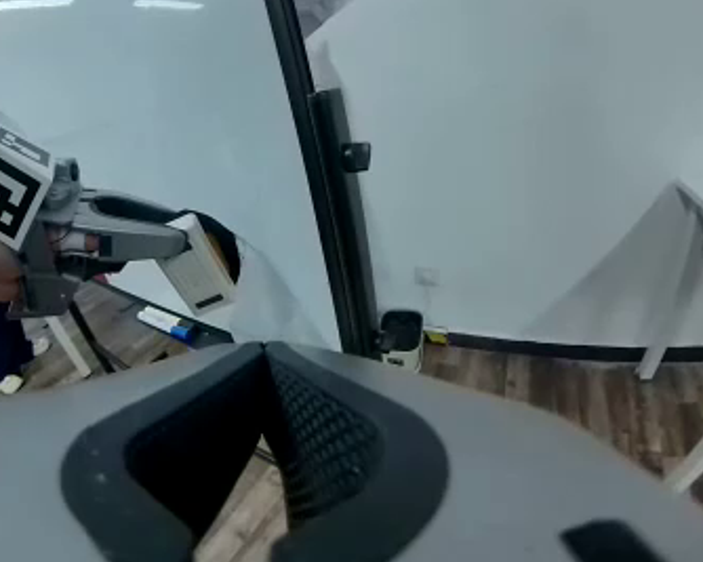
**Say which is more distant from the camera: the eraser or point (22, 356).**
Point (22, 356).

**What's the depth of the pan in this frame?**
I don't see the pan anywhere in the frame.

